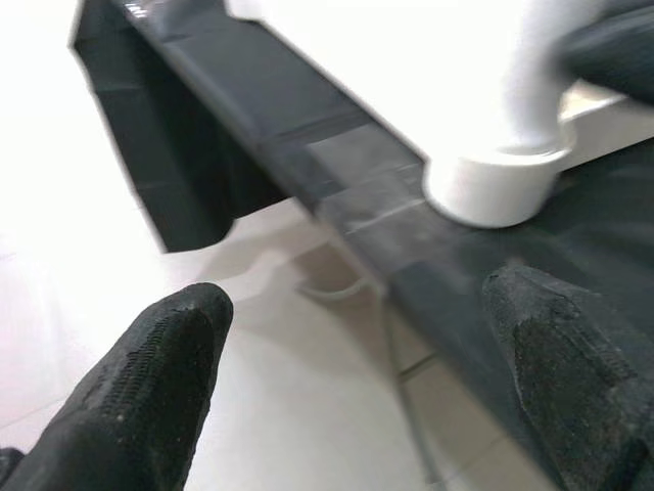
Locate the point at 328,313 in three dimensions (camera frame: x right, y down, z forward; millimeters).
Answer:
(-13, 158, 958)

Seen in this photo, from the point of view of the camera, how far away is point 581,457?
0.218ft

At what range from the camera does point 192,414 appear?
0.251ft

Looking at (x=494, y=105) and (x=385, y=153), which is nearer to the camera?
(x=494, y=105)

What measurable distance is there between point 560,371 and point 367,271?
0.10m

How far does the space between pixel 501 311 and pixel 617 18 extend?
9.8 cm

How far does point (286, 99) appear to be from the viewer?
0.26 m

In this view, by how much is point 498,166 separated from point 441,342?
70 mm

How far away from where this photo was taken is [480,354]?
5.30 inches

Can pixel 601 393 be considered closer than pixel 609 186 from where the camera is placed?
Yes

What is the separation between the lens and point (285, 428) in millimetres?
806

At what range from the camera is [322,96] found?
0.26 meters

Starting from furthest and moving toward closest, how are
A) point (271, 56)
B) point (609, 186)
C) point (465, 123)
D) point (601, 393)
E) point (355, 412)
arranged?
1. point (355, 412)
2. point (271, 56)
3. point (609, 186)
4. point (465, 123)
5. point (601, 393)

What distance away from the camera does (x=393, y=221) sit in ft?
0.58

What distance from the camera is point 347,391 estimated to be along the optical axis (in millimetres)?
849

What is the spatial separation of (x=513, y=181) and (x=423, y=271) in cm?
5.0

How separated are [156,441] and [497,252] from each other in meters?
0.14

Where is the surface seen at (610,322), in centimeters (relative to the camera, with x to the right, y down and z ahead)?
(4.7, 1.3, 7.0)

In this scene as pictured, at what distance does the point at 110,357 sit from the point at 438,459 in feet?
2.77

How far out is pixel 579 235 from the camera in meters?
0.17

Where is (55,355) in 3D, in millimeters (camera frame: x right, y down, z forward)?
(-604, 239, 886)

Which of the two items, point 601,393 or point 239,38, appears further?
point 239,38

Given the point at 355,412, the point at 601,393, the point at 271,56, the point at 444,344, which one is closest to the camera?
the point at 601,393
